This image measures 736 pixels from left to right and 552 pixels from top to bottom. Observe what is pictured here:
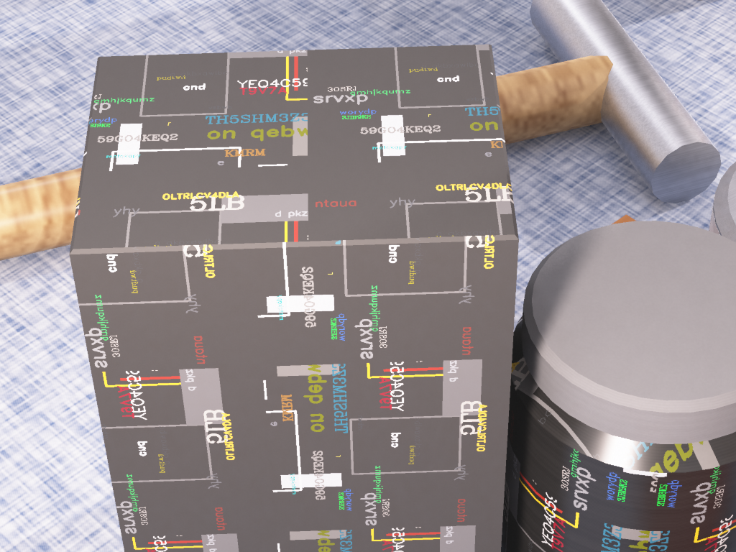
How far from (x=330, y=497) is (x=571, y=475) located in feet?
0.194

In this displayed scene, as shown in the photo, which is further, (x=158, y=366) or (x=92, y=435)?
(x=92, y=435)

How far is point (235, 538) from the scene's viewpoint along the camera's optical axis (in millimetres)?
426

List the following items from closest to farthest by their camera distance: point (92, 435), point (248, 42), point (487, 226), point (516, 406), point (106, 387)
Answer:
1. point (487, 226)
2. point (106, 387)
3. point (516, 406)
4. point (92, 435)
5. point (248, 42)

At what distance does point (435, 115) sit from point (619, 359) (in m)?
0.074

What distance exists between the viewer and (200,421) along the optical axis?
0.396 meters

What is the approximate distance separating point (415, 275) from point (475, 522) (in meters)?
0.086

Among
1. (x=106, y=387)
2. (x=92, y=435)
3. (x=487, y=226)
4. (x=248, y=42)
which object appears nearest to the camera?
(x=487, y=226)

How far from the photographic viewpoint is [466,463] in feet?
1.342

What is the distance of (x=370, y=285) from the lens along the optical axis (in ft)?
1.208

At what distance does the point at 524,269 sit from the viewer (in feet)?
1.916

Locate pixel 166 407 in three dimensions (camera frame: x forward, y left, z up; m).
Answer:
(0.392, 0.046, -0.030)

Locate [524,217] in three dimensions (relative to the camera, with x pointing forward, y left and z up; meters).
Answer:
(0.603, -0.055, 0.021)

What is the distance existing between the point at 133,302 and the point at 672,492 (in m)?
0.139

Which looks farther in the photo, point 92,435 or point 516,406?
point 92,435

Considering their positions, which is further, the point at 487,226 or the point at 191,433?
the point at 191,433

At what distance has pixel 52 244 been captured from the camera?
58.5 centimetres

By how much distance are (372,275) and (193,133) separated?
0.056 metres

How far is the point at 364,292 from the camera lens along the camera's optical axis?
369 millimetres

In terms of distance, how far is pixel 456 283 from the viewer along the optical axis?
1.209 feet

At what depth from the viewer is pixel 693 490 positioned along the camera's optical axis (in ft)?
1.353

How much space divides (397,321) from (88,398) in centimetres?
19.5

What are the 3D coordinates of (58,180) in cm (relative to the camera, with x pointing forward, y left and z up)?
(58.3, 10.5, 3.3)
